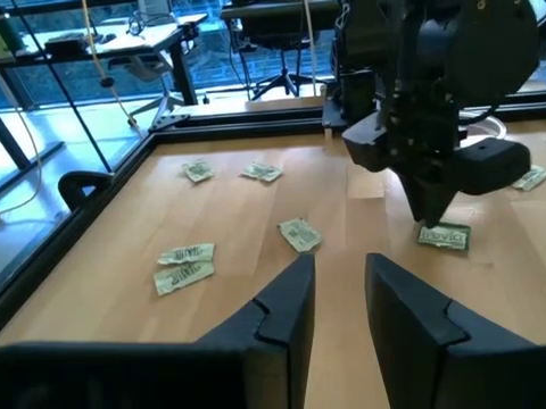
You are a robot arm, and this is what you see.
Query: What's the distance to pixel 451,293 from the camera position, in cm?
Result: Along the camera's viewing axis, pixel 451,293 is 32.0 centimeters out.
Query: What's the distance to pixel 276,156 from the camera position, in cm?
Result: Along the camera's viewing axis, pixel 276,156 is 58.3 centimeters out.
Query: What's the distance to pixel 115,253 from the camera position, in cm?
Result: Along the camera's viewing axis, pixel 115,253 is 45.0 centimeters out.
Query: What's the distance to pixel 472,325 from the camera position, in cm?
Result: Along the camera's viewing axis, pixel 472,325 is 6.2 centimeters out.
